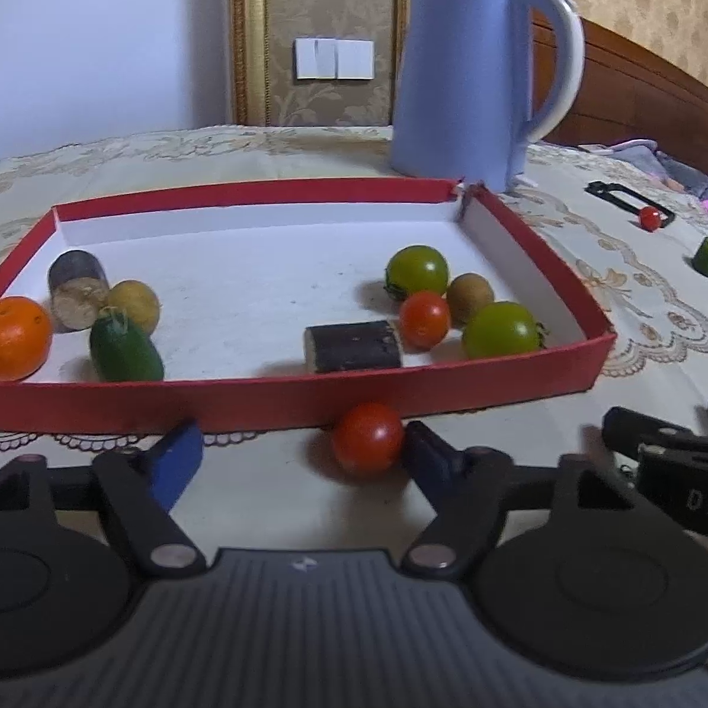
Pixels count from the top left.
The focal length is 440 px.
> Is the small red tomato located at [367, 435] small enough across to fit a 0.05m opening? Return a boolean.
true
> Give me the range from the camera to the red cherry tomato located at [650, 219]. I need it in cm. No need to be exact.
Approximately 35cm.
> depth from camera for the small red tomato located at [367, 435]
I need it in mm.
The camera is 144mm from the small red tomato located at [367, 435].
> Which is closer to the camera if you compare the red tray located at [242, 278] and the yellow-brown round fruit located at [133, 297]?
The nearer one is the yellow-brown round fruit.
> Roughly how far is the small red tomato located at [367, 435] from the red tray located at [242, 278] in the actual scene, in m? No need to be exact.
0.14m or so.
